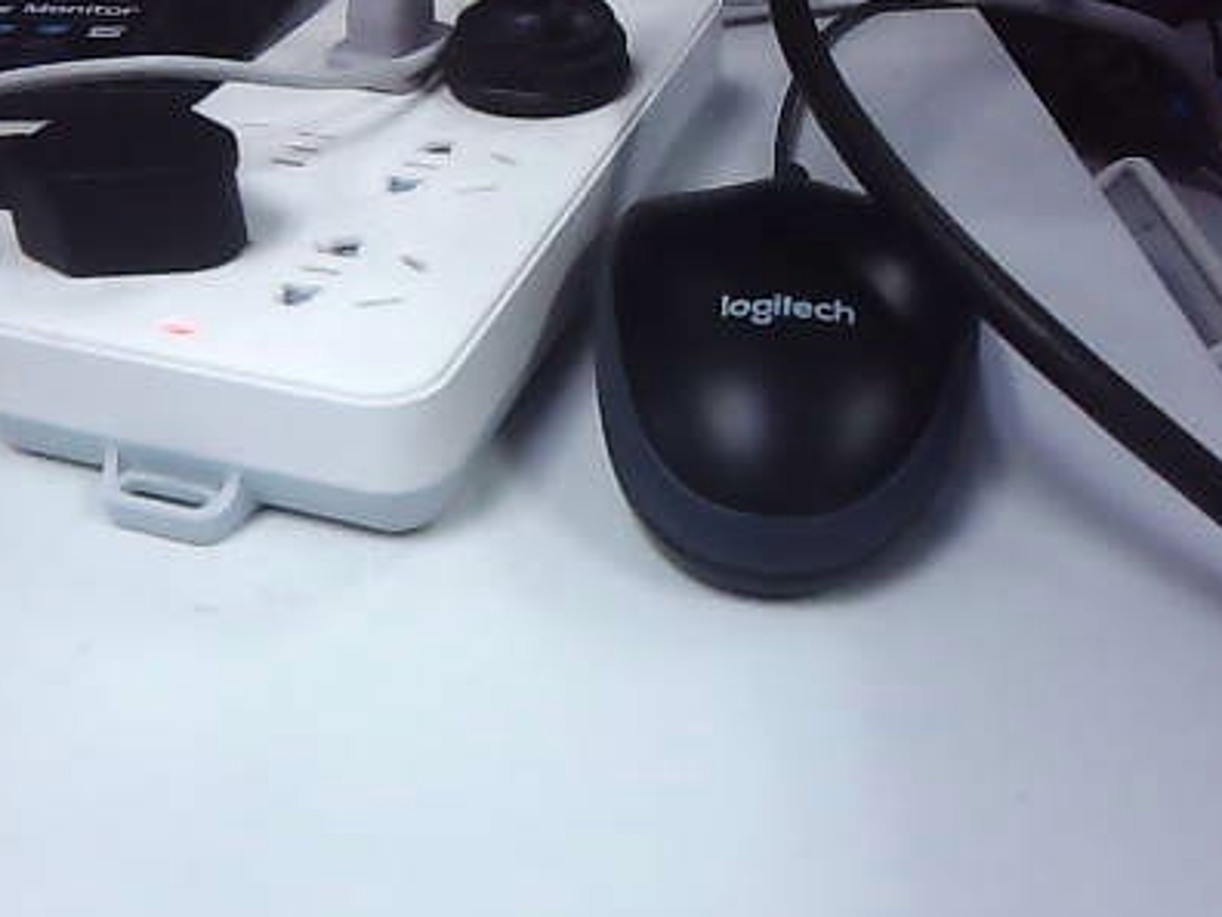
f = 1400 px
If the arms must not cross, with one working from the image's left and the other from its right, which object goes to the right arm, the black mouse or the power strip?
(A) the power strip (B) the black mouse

B

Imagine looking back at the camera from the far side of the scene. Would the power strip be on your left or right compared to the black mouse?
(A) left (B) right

B

